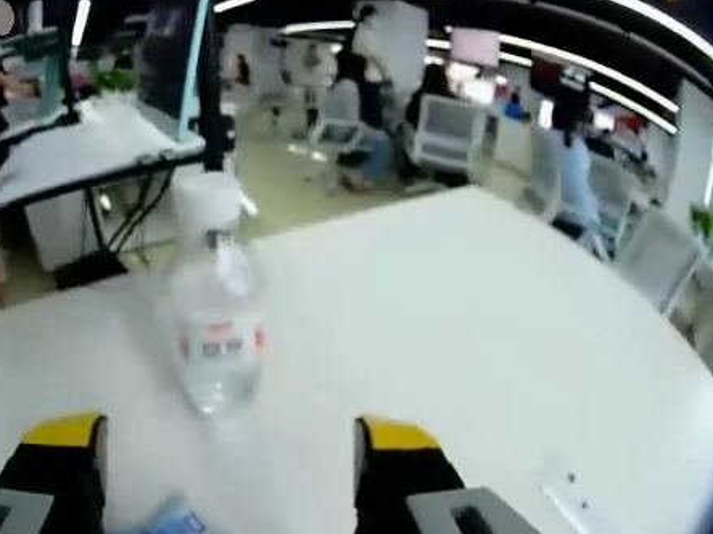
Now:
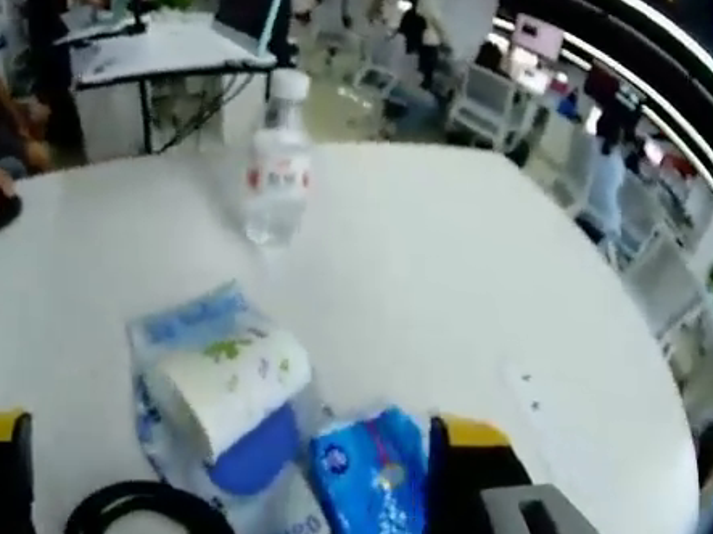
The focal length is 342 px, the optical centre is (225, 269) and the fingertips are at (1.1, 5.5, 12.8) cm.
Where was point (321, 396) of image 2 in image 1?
out of view
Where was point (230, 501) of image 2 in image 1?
out of view
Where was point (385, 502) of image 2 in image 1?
out of view
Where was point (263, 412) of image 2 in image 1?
out of view
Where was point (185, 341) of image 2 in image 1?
out of view
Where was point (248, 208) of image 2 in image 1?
[189, 375]
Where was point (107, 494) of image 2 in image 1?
out of view
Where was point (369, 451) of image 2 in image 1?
out of view
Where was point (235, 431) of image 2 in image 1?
out of view
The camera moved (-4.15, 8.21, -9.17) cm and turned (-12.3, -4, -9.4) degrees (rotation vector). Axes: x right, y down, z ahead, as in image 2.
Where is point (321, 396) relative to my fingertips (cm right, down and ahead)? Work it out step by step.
In image 1: out of view, so can't triangulate
Depth: about 23.6 cm
Right of the camera: about 7.1 cm
Down from the camera: about 9.5 cm
Offset = (right, down, depth) - fingertips = (7.1, 9.5, 23.6) - (1.1, 5.5, 12.8) = (6.0, 4.0, 10.8) cm
Between the fingers? no
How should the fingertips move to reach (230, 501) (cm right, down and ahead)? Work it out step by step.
In image 1: out of view, so can't triangulate
Depth: about 18.5 cm
Right of the camera: about 0.4 cm
Down from the camera: about 15.1 cm
Offset = (right, down, depth) - fingertips = (0.4, 15.1, 18.5) - (1.1, 5.5, 12.8) = (-0.7, 9.6, 5.7) cm
Between the fingers? no
